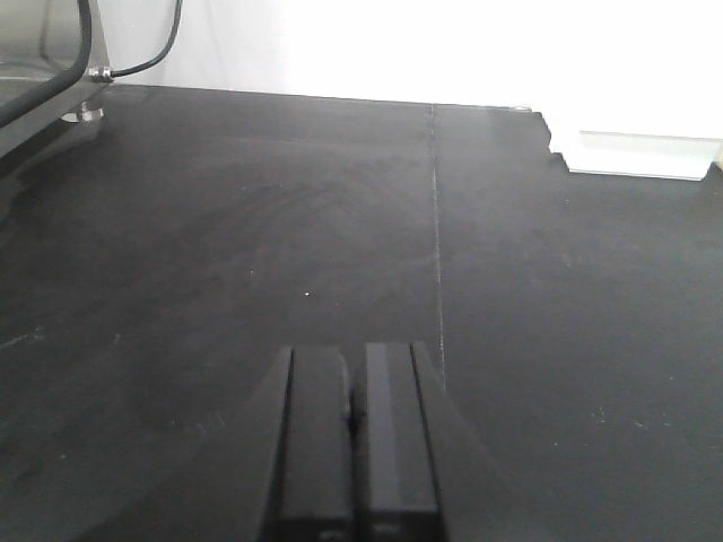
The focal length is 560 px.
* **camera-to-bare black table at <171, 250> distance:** 0.432 m
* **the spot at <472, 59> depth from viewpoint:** 0.731 m
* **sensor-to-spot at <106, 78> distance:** 0.661 m
